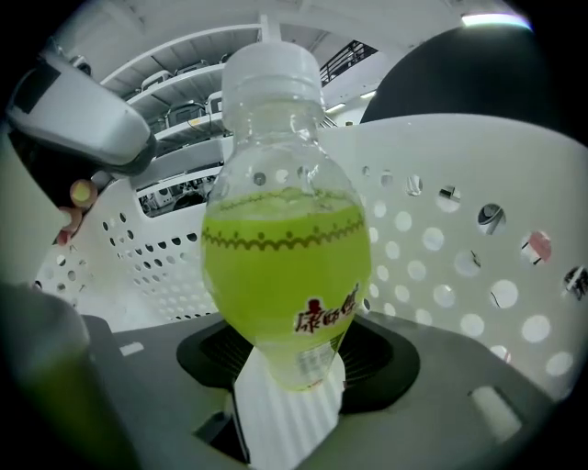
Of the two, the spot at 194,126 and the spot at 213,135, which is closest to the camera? The spot at 194,126
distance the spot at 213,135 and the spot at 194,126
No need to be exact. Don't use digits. Fifty-one centimetres
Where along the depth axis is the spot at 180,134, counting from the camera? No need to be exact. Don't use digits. Seventy-eight centimetres
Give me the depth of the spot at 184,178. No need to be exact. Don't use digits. Ninety-one centimetres
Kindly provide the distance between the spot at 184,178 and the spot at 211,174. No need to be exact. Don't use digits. Twenty-four centimetres
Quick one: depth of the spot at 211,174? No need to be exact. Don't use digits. Ninety-seven centimetres
